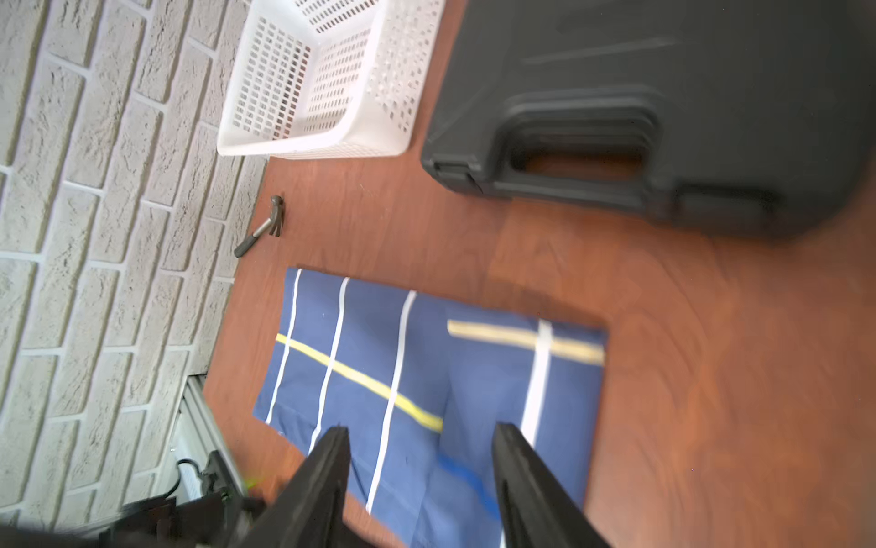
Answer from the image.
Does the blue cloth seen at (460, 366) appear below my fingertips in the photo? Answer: No.
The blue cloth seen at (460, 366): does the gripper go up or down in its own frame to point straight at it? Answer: Down.
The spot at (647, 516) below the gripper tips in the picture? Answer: Yes.
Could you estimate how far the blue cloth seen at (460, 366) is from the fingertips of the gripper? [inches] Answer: Roughly 5.7 inches.
